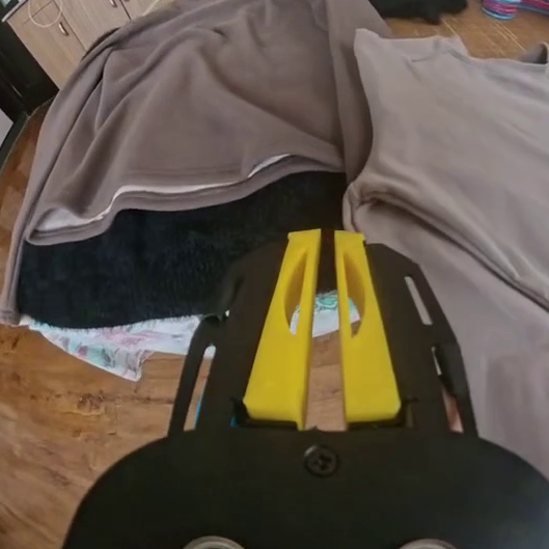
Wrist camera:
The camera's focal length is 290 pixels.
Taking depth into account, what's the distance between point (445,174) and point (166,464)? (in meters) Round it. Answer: About 0.23 m, straight-line.
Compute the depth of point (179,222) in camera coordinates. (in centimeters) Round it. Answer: Looks like 26 cm.
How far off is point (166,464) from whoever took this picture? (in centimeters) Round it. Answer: Point (166,464) sits about 5 cm away.
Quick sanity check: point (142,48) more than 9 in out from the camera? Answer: Yes.
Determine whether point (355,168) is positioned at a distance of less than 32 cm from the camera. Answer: Yes.
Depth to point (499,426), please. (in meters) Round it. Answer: It's roughly 0.14 m from the lens.
